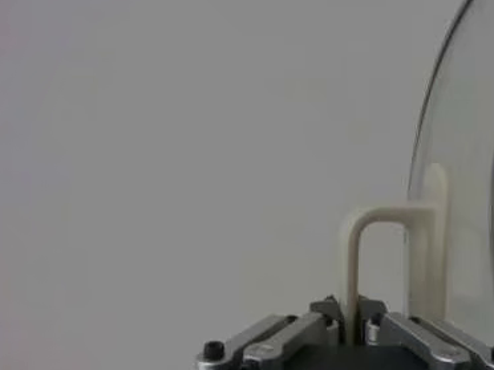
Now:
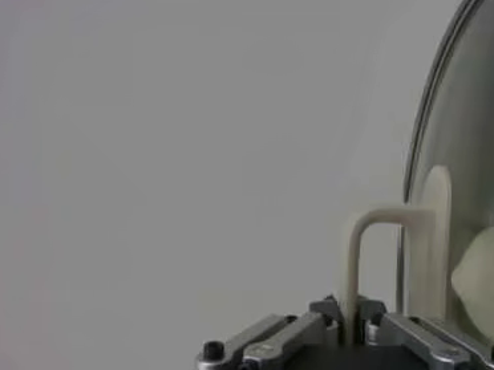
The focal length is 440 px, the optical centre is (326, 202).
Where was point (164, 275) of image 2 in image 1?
[237, 229]
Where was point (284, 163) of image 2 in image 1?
[358, 127]
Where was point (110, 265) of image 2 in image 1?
[187, 218]
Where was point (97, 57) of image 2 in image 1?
[186, 21]
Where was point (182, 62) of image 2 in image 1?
[265, 27]
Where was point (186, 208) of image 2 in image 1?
[262, 166]
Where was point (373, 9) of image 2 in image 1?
out of view
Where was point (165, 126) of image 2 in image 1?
[246, 87]
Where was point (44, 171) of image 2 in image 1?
[131, 127]
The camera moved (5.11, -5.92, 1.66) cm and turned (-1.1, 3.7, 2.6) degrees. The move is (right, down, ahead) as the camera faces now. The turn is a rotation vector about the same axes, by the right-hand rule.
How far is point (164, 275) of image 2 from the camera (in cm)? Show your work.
In image 1: (237, 229)
Lens distortion: small
Corrected for the turn = (237, 229) rotated by (1.1, -3.7, -2.6) degrees = (208, 226)
Disparity in y = 226 − 275 = -49 px
Pixels from centre = 226 − 202 = 24 px
Depth = (focal length × move down − pixels from centre × move ahead) / disparity = (440 × (-5.92) − 24 × 1.66) / (-49) = (-2604.8 − 39.84) / (-49) = -2644.64 / (-49) = 54.0 cm
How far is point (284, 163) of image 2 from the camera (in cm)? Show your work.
In image 1: (358, 127)
Lens distortion: small
Corrected for the turn = (358, 127) rotated by (1.1, -3.7, -2.6) degrees = (326, 118)
Disparity in y = 118 − 163 = -45 px
Pixels from centre = 118 − 202 = -84 px
Depth = (focal length × move down − pixels from centre × move ahead) / disparity = (440 × (-5.92) − (-84) × 1.66) / (-45) = (-2604.8 − (-139.44)) / (-45) = -2465.36 / (-45) = 54.8 cm
